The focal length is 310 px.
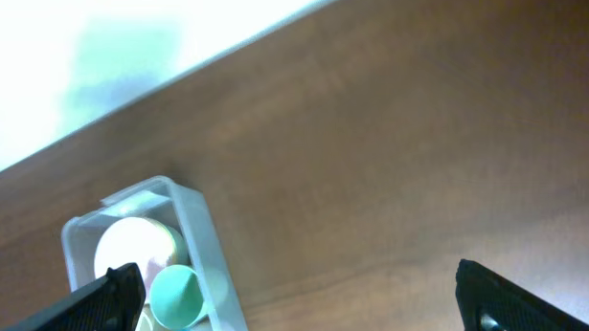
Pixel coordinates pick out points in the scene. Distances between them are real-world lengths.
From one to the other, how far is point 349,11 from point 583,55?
31.4 cm

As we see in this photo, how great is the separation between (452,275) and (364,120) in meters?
0.233

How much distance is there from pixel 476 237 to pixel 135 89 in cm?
57.9

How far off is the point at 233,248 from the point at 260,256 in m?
0.045

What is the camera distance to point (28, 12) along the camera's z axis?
37.1 cm

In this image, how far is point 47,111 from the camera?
1.717 ft

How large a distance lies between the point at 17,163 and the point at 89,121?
191 millimetres

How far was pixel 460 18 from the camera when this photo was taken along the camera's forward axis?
1.454 ft

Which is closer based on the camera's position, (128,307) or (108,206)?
(128,307)

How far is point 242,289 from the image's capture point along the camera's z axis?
1.474 ft

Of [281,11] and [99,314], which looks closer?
[99,314]

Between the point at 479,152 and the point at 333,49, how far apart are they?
0.842 feet

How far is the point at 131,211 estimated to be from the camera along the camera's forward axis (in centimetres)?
47.8

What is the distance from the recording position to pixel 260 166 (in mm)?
479

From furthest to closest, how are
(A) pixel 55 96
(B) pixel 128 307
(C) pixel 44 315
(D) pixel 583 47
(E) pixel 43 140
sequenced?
(E) pixel 43 140 → (A) pixel 55 96 → (D) pixel 583 47 → (B) pixel 128 307 → (C) pixel 44 315

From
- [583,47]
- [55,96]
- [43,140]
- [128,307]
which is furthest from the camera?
[43,140]

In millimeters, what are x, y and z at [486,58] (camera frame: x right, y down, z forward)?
(262, -146, 424)

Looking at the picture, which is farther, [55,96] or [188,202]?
[55,96]

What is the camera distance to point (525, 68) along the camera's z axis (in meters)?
0.409

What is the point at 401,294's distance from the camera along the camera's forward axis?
1.296 ft

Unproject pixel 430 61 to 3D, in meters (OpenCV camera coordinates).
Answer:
(0.194, -0.148, 0.442)

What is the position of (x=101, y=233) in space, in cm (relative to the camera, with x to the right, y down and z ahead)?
(-30.2, 10.7, 48.0)

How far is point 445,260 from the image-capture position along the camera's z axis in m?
0.389
